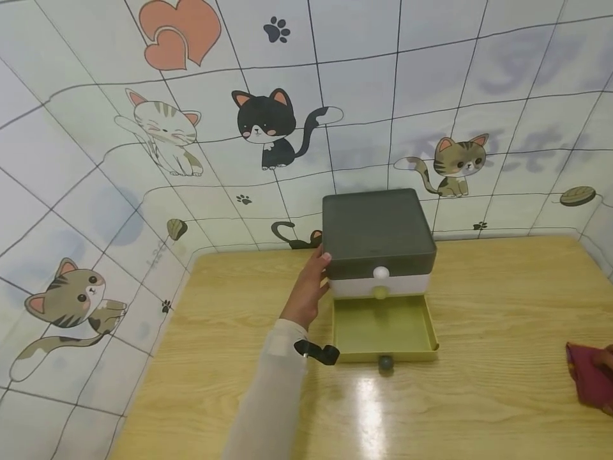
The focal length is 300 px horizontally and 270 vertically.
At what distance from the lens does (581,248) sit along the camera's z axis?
0.70m

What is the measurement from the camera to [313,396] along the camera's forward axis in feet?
1.83

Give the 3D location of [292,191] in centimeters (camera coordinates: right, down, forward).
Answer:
(-3.0, -9.3, 67.1)

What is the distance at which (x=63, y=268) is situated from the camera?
19.37 inches

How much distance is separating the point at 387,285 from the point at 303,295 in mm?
174

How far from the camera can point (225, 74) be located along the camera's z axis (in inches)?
18.96

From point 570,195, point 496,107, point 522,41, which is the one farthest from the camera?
point 570,195

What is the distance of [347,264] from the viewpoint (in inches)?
21.12

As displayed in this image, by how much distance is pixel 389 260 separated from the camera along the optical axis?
519 millimetres

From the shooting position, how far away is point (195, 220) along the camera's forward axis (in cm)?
76.7

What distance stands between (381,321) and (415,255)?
21.5cm

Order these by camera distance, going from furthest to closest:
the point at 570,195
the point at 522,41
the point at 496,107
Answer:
1. the point at 570,195
2. the point at 496,107
3. the point at 522,41

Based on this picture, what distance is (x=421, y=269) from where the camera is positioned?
534 millimetres

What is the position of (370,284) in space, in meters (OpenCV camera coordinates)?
(0.125, 0.116, 0.578)

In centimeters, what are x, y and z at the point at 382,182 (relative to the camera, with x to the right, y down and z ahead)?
(17.1, -11.7, 66.5)

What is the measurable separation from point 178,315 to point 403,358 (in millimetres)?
526

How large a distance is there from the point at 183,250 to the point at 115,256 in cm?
21.9

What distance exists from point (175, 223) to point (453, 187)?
661 mm

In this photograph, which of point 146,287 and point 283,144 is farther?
point 146,287

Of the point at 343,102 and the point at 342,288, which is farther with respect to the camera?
the point at 342,288

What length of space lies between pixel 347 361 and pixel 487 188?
1.693 ft

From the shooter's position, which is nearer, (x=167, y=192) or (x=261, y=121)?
(x=261, y=121)

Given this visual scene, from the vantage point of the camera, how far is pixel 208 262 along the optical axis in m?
0.85
